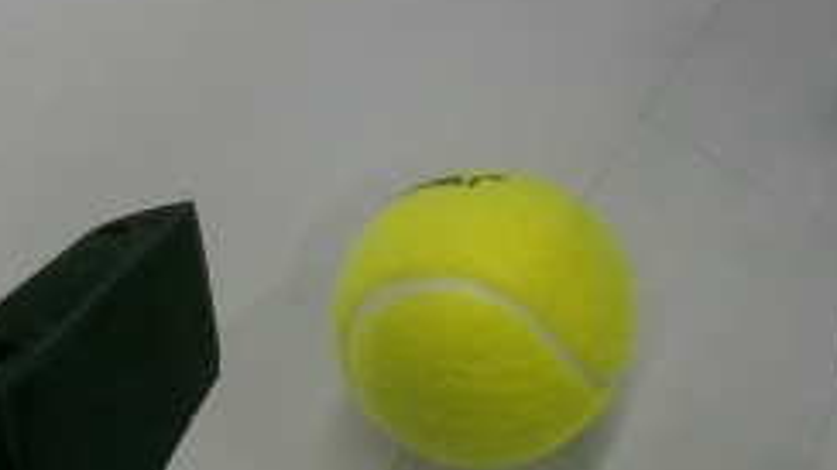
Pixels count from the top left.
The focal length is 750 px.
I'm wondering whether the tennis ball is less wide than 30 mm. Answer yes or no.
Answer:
no
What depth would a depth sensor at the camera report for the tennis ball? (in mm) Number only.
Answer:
141
